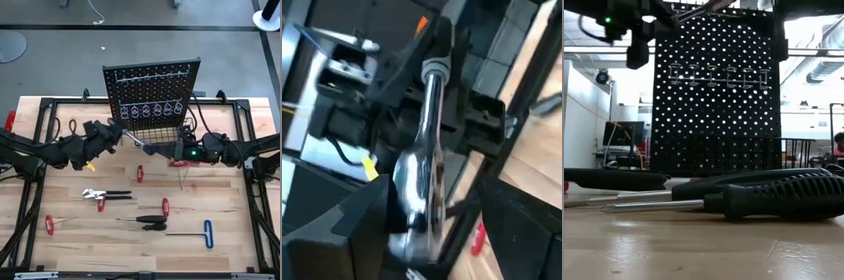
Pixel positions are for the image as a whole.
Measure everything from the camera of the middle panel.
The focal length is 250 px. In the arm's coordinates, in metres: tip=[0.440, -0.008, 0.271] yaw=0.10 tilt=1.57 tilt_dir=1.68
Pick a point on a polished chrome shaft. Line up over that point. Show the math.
Polished chrome shaft: at (426, 133)
Going straight down, the gripper lands at: (436, 183)
Gap right in the picture ≈ 0.011 m (measured in the arm's xy plane; from this camera angle, the point appears left of the landing spot)
Gap up in the picture ≈ 0.023 m
Picture right, in the arm's axes = (cos(yaw), sin(yaw)) = (cos(0.10), sin(0.10)) = (0.995, 0.100)
Picture up, in the arm's axes = (-sin(yaw), cos(yaw)) = (-0.100, 0.995)
Move = gap right × picture right + gap up × picture up = 0.011 × (0.995, 0.100) + 0.023 × (-0.100, 0.995) = (0.009, 0.024) m
New position = tip + move = (0.440, -0.008) + (0.009, 0.024) = (0.449, 0.016) m
Distance to move = √(0.009² + 0.024²) = 0.026 m
Lined up before moving (within 0.02 m)? 0.026 ≥ 0.02, so no
